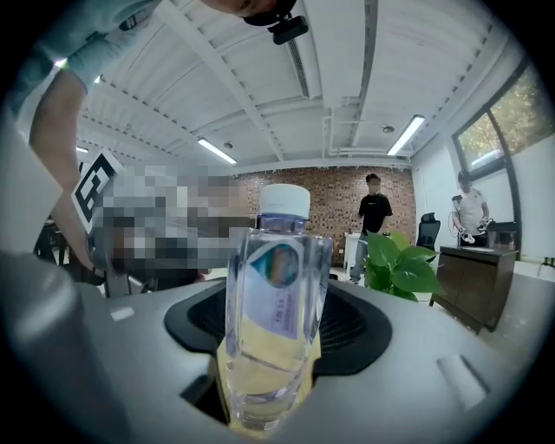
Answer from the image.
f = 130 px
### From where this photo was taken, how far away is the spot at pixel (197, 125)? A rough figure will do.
2.2 metres.

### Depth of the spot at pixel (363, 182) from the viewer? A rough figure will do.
2.8 metres.

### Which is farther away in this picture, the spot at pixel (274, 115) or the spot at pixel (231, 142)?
The spot at pixel (231, 142).

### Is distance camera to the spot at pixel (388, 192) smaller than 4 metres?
Yes.

